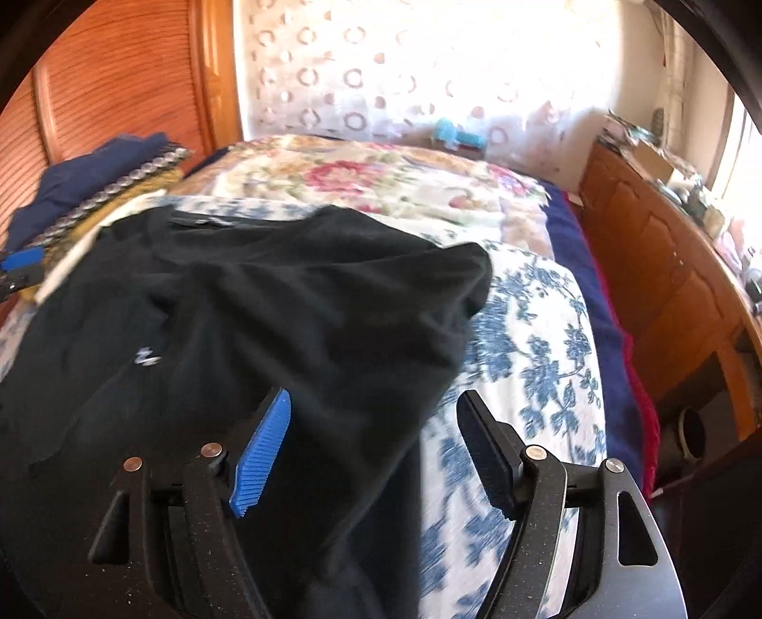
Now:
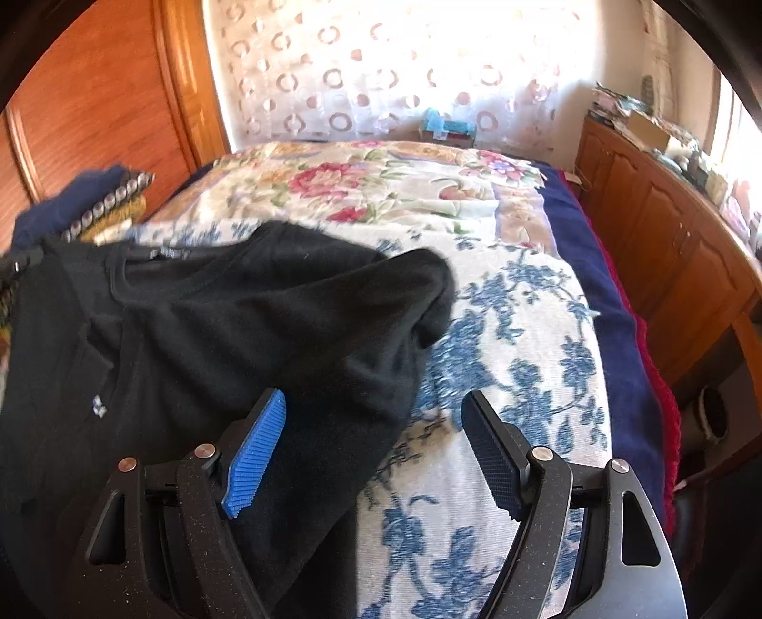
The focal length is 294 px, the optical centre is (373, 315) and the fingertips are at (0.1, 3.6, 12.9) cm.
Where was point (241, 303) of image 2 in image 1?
[310, 270]
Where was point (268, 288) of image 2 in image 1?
[332, 261]
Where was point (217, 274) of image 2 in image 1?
[279, 245]
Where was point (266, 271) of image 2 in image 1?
[331, 246]
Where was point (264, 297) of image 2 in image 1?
[333, 267]
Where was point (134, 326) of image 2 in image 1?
[194, 282]
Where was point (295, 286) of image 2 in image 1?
[361, 261]
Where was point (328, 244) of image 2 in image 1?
[387, 230]
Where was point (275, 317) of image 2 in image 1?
[348, 282]
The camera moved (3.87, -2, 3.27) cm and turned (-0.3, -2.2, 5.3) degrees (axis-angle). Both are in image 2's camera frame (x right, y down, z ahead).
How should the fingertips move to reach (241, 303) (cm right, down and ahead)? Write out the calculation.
Same point in image 1: (310, 270)
Lens distortion: too large to triangulate
Depth by eye ~ 14.7 cm
Right of the camera ~ -7.1 cm
Down from the camera ~ -0.6 cm
Offset = (right, down, depth) - fingertips = (-7.1, -0.6, 14.7) - (0.1, 3.6, 12.9) = (-7.2, -4.2, 1.8) cm
Is that point where the fingertips would close? no
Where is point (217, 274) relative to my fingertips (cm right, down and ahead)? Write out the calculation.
Same point in image 1: (279, 245)
Lens distortion: too large to triangulate
Depth by eye ~ 16.6 cm
Right of the camera ~ -9.9 cm
Down from the camera ~ -2.6 cm
Offset = (right, down, depth) - fingertips = (-9.9, -2.6, 16.6) - (0.1, 3.6, 12.9) = (-10.0, -6.2, 3.7) cm
Is that point where the fingertips would close? no
